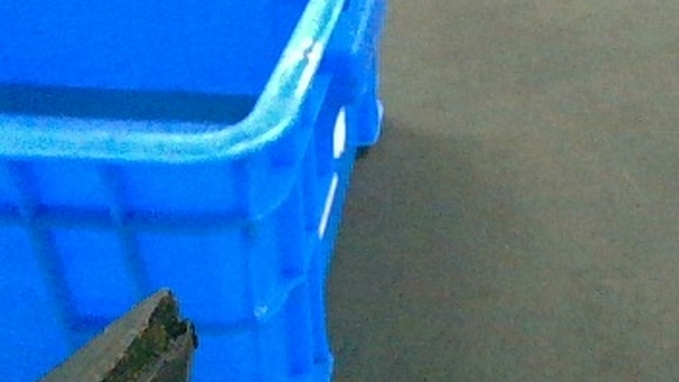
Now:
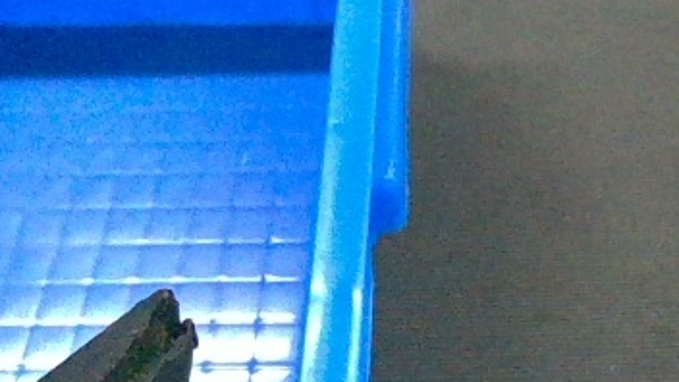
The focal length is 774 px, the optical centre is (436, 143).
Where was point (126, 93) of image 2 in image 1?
[153, 130]
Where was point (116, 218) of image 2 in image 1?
hidden
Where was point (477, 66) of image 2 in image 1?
[447, 136]
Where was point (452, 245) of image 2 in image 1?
[411, 241]
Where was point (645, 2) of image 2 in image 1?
[591, 108]
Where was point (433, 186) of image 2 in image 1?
[400, 204]
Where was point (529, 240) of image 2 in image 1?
[479, 242]
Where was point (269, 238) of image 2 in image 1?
hidden
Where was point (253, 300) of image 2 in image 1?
hidden
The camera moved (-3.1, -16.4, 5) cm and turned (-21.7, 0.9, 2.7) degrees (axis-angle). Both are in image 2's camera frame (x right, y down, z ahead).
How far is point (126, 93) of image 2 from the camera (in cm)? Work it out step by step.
Same point in image 1: (153, 130)
Lens distortion: small
Corrected for the turn = (153, 130) rotated by (21.7, -0.9, -2.7) degrees = (108, -166)
Disparity in y = -166 - 93 = -259 px
Pixels from centre = -166 - 143 = -309 px
Depth = (focal length * move down - pixels from centre * move ahead) / disparity = (774 * (-16.4) - (-309) * 5) / (-259) = (-12693.6 - (-1545)) / (-259) = -11148.6 / (-259) = 43.0 cm
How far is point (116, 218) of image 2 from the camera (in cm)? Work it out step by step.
Same point in image 1: hidden, so can't triangulate
Estimated depth ≈ 38.8 cm
